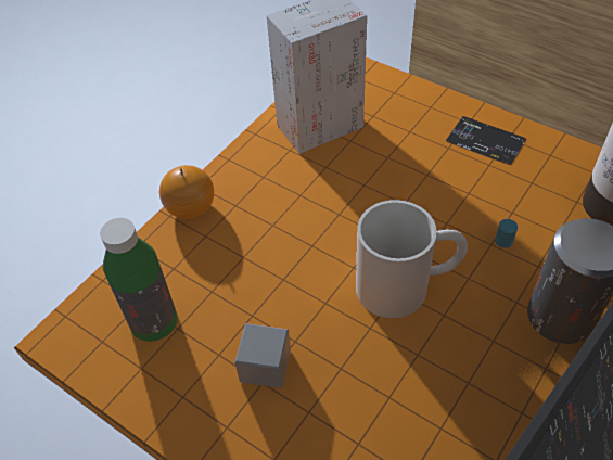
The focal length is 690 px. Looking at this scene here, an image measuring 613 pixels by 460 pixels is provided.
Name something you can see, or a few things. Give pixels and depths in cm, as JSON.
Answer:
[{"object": "cylinder", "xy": [506, 233], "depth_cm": 73.8}, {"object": "cube", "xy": [263, 356], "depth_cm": 63.7}, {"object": "mug", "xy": [399, 239], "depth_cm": 71.9}]

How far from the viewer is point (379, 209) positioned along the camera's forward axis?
2.230ft

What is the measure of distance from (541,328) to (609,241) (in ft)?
0.381

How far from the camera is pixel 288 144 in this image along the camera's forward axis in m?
0.874

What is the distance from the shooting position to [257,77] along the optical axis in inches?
94.37

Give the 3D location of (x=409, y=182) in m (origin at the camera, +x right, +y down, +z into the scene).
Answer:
(0.123, -0.056, 0.825)

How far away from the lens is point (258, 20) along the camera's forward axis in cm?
261.1

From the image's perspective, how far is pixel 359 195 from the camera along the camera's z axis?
81.5cm

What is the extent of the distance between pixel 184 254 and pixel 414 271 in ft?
0.876

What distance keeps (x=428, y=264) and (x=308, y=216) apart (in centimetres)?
18.6

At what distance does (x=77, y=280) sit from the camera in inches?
74.01

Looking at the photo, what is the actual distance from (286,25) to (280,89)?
9.1 centimetres

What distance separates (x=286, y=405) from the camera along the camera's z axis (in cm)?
65.1

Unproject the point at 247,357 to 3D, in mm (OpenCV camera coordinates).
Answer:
(-54, 118, 637)

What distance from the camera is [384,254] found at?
0.741 m
